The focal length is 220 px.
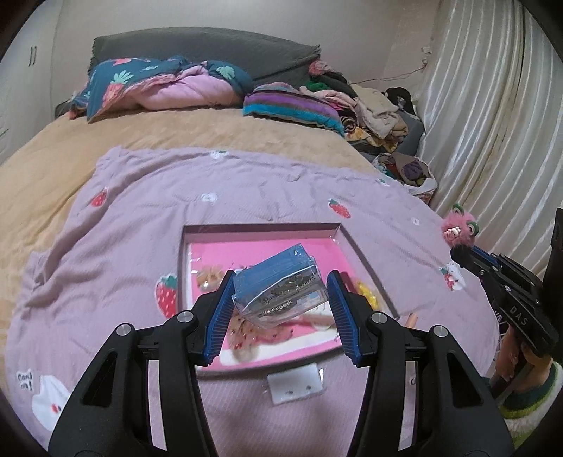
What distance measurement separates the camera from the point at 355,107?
5.013 feet

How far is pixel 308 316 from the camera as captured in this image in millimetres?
264

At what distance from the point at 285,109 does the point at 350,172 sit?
1.925 ft

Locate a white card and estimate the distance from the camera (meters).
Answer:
(295, 387), 0.204 meters

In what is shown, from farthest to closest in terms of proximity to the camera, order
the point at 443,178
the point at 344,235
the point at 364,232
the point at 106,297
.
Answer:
1. the point at 443,178
2. the point at 364,232
3. the point at 344,235
4. the point at 106,297

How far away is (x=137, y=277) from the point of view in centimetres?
25.7

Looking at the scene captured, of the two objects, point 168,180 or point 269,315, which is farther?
point 168,180

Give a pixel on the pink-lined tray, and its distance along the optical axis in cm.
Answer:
(262, 234), 38.4 cm

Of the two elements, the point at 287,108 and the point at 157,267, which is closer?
the point at 157,267

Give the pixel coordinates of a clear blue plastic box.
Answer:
[278, 287]

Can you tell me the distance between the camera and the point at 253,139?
78.0cm

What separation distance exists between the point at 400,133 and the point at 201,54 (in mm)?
1869

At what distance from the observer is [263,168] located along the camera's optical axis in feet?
1.924

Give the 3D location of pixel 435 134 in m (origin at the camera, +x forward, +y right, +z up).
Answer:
(1.438, 1.362, 0.788)

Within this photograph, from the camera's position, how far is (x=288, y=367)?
8.70 inches

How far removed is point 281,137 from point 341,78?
136.2 cm

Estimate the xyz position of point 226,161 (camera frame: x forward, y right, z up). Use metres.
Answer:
(0.563, -0.149, 0.172)

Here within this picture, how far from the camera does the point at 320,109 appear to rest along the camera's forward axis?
1.119 m

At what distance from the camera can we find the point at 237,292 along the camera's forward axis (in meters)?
0.104

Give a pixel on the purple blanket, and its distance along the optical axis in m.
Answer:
(116,246), 0.277 m

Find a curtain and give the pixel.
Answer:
(493, 123)

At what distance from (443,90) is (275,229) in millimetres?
2013
